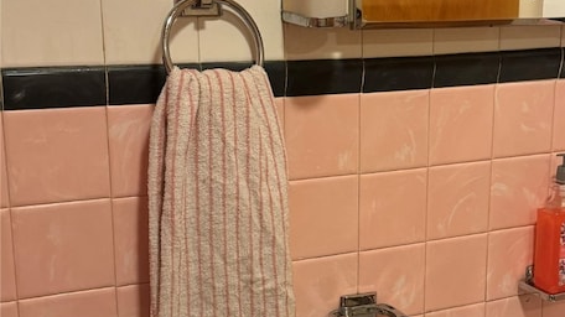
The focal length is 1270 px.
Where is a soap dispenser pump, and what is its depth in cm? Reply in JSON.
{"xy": [561, 234], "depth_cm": 170.9}
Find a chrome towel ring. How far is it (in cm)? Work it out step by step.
Location: (206, 4)
Endpoints: (165, 20), (255, 22)
Size in the image = sqrt((255 - 165)^2 + (22 - 20)^2) = 90 px
Actual size ≈ 10.4 cm
Distance from the camera = focal length * actual size / size in the image = 1270 * 10.4 / 90 = 146.8 cm
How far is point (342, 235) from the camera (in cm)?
160.3
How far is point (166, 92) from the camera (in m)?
1.421
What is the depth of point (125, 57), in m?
1.435
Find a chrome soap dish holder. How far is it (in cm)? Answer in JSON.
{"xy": [368, 316], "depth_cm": 161.7}
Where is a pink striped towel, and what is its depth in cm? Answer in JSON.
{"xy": [219, 251], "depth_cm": 145.4}
